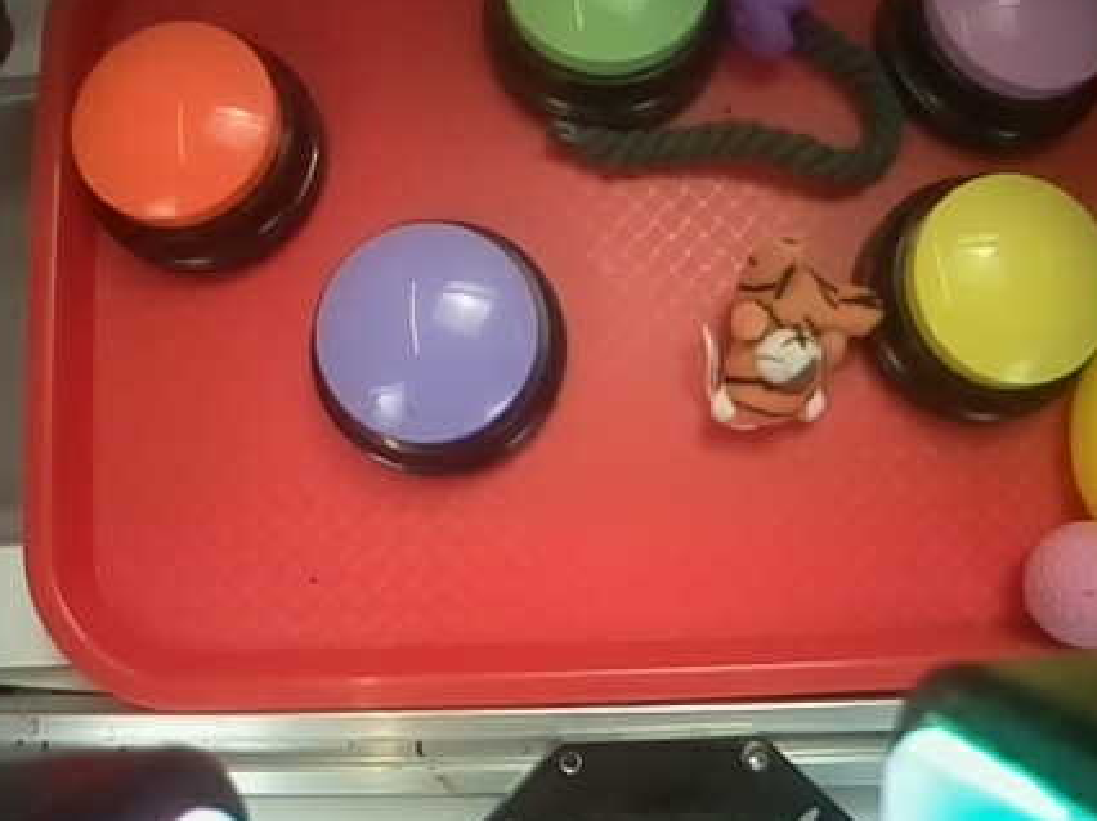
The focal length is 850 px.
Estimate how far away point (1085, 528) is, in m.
0.274
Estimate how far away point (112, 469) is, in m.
0.287
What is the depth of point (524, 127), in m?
0.299
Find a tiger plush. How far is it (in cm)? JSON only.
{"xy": [781, 338], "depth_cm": 26.2}
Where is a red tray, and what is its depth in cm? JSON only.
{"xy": [194, 616], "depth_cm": 28.4}
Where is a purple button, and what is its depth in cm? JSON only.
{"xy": [436, 333], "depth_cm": 26.1}
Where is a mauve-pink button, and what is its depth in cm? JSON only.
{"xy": [1021, 3], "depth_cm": 27.7}
